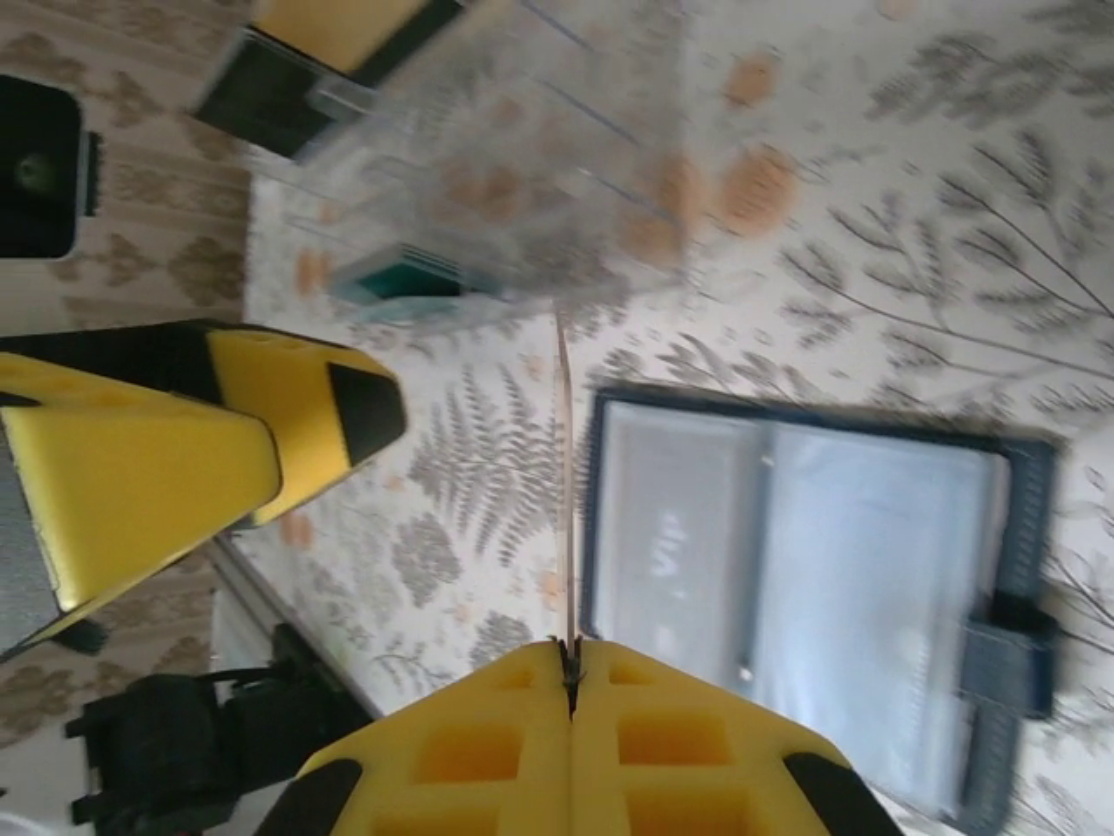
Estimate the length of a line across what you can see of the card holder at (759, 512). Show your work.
Physical size ≈ 15.9 cm
Edges: (585, 580), (1054, 644)
Apparent size = sqrt((1054 - 585)^2 + (644 - 580)^2) = 473 px
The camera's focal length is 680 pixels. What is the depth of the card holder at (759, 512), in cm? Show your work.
Depth = focal length * physical size / apparent size = 680 * 15.9 / 473 = 22.9 cm
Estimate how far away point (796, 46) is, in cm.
21.4
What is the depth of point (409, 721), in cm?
6.9
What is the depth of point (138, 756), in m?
0.389
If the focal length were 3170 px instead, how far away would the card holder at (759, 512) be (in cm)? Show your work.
Depth = focal length * physical size / apparent size = 3170 * 15.9 / 473 = 106.6 cm
